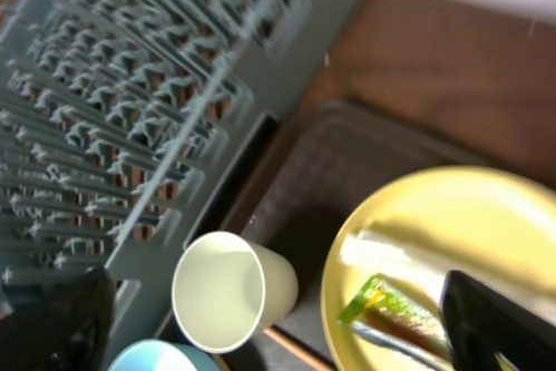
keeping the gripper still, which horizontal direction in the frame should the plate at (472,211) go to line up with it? Left
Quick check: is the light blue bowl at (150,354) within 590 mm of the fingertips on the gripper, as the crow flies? Yep
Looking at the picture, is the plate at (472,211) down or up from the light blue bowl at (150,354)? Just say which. Up
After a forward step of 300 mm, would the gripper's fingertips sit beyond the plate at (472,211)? Yep
